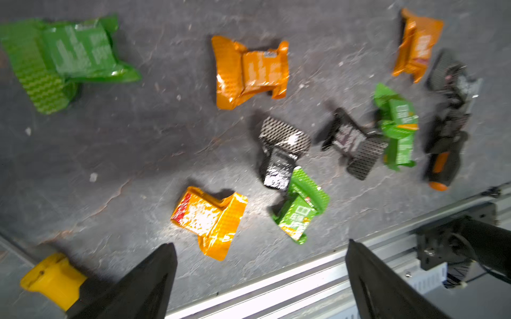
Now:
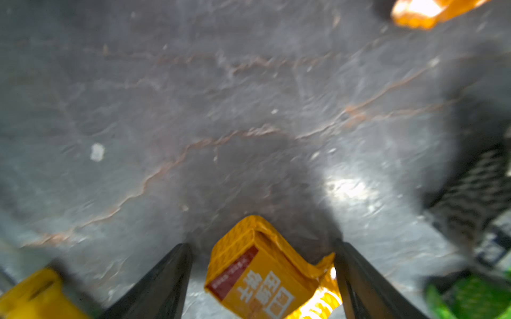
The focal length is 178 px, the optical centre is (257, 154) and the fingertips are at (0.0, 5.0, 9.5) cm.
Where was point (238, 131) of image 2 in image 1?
[167, 155]
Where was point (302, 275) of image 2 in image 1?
[216, 205]
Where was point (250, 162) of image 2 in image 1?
[174, 168]
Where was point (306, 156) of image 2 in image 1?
[200, 161]
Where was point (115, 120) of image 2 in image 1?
[104, 160]
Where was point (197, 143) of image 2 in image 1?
[148, 163]
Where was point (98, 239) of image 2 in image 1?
[92, 227]
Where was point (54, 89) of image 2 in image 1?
[69, 150]
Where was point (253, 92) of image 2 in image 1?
[171, 138]
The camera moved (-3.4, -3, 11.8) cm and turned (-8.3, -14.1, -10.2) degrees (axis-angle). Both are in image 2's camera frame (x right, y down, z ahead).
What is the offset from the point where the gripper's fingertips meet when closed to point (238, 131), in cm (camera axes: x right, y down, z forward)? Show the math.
Match in image 1: (167, 155)
Lens distortion: small
With the camera's turn undone = (167, 155) rotated by (8.3, 14.1, 10.2) degrees = (219, 119)
Shift in x = 219 - 238 = -19 px
Pixels from centre = 219 - 257 = -38 px
Depth = (focal length * move right - pixels from centre * move ahead) / shift = (178 * (-3.4) - (-38) * 11.8) / (-19) = (-605.2 - (-448.4)) / (-19) = -156.8 / (-19) = 8.3 cm
Right of the camera = (x - centre x) * depth / focal length = (238 - 257) * 8.3 / 178 = -0.9 cm
Down from the camera = (y - centre y) * depth / focal length = (131 - 154) * 8.3 / 178 = -1.1 cm
Offset = (right, down, depth) - fingertips = (-0.9, -1.1, 8.3) - (0.0, 5.0, 9.5) = (-0.9, -6.1, -1.2) cm
Between the fingers? no
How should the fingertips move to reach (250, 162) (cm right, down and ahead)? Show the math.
Match in image 1: (174, 168)
Lens distortion: small
With the camera's turn undone = (174, 168) rotated by (8.3, 14.1, 10.2) degrees = (224, 132)
Shift in y = 132 - 162 = -30 px
Pixels from centre = 132 - 154 = -22 px
Depth = (focal length * move down - pixels from centre * move ahead) / shift = (178 * (-3) - (-22) * 11.8) / (-30) = (-534 - (-259.6)) / (-30) = -274.4 / (-30) = 9.1 cm
Right of the camera = (x - centre x) * depth / focal length = (250 - 257) * 9.1 / 178 = -0.4 cm
Down from the camera = (y - centre y) * depth / focal length = (162 - 154) * 9.1 / 178 = 0.4 cm
Offset = (right, down, depth) - fingertips = (-0.4, 0.4, 9.1) - (0.0, 5.0, 9.5) = (-0.4, -4.6, -0.4) cm
Between the fingers? no
